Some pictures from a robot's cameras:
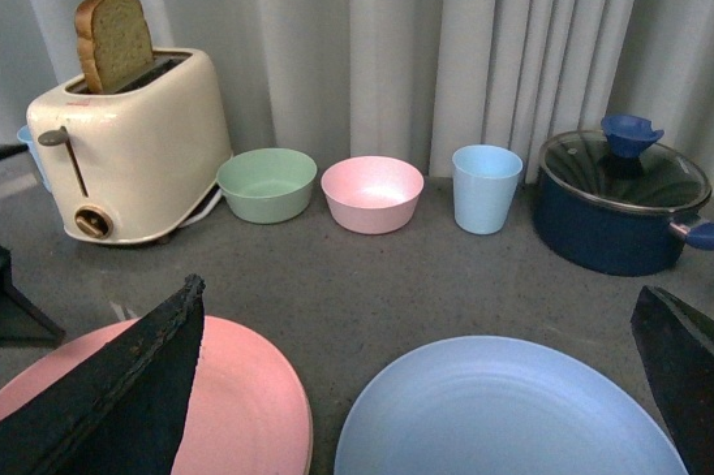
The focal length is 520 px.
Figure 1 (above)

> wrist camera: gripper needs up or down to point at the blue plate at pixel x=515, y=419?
In the picture, down.
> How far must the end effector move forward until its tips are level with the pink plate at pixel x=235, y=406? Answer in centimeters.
Looks like 16.8 centimetres.
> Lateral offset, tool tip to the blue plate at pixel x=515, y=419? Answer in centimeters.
It comes to 9.7 centimetres right.
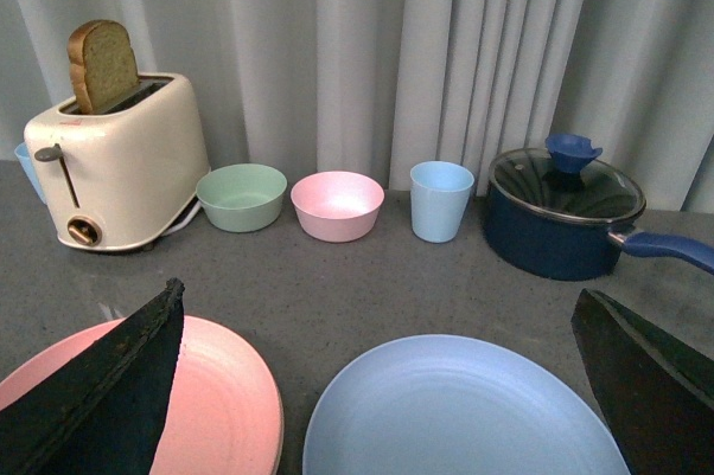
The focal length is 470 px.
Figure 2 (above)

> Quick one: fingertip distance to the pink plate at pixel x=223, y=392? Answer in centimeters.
32.6 centimetres from the fingertips.
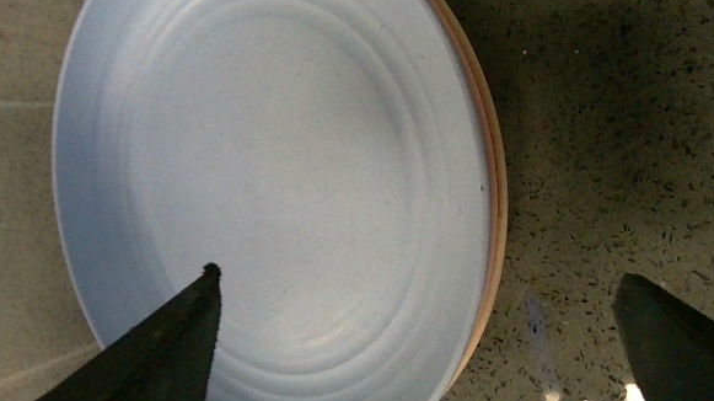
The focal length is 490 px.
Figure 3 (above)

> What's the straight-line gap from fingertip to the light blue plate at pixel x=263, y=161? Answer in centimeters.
My estimate: 11.7 centimetres.
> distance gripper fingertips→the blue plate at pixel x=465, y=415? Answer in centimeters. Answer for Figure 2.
Roughly 33.0 centimetres.
